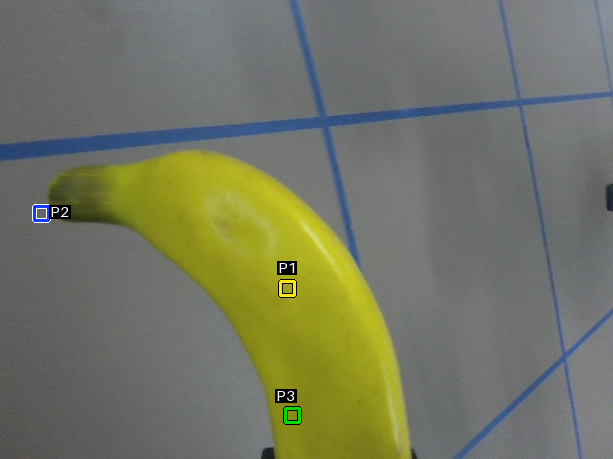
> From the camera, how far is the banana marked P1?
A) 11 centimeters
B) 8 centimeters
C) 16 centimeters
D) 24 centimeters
A) 11 centimeters
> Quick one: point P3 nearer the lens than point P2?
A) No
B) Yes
B) Yes
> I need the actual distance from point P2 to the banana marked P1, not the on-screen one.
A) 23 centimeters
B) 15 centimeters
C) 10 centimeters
A) 23 centimeters
